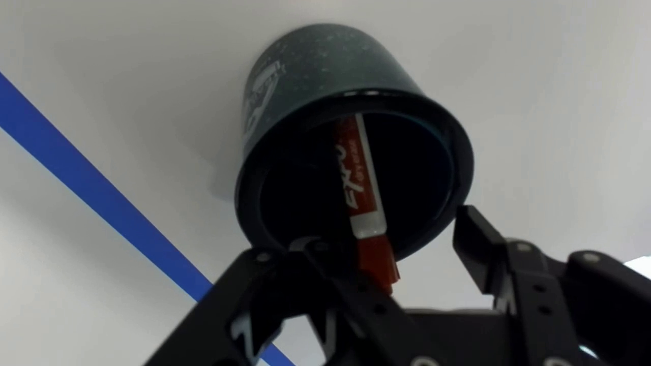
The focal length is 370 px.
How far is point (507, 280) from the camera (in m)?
0.101
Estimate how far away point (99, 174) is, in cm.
22.8
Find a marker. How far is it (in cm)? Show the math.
Pixel: (356, 168)
Edge pixels: (348, 209), (381, 202)
Size in pixels = √((381 - 348)² + (209 - 202)²) = 34 px
Real size ≈ 1.6 cm
Distance from the camera = focal length × real size / size in pixels = 370 × 1.6 / 34 = 17.4 cm
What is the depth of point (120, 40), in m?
0.182
